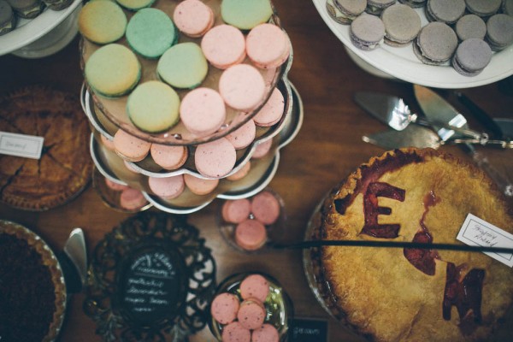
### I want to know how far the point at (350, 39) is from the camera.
It's about 50.5 cm away.

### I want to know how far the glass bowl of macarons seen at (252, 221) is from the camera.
It's about 59.9 cm away.

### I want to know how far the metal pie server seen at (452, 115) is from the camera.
It's about 60.8 cm away.

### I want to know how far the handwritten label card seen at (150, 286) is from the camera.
It's about 54.9 cm away.

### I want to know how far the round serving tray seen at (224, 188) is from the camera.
It's about 53.1 cm away.

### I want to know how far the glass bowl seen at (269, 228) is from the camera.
It's about 60.3 cm away.

